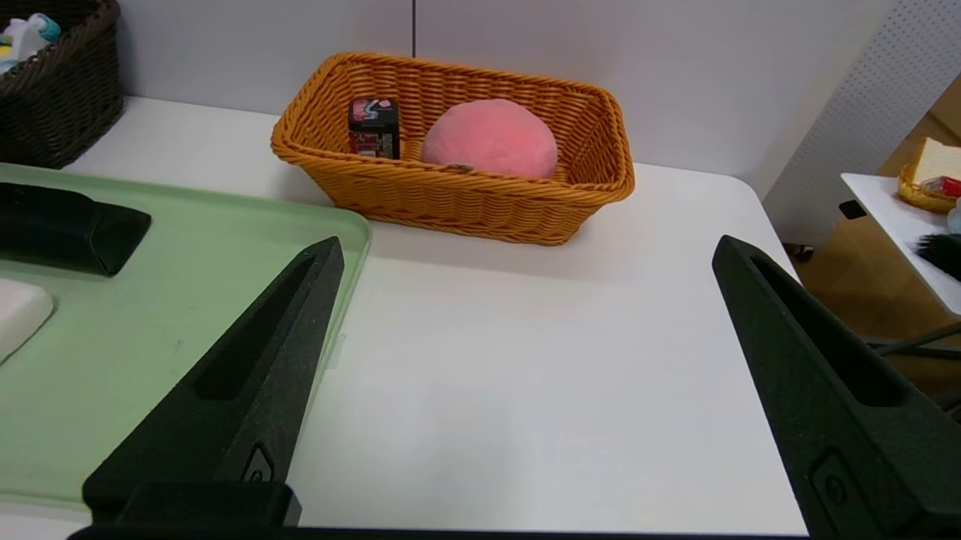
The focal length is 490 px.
How far does the orange basket @ (515,208) extend at its longest? (Unit: cm) -> Around 29.0 cm long.
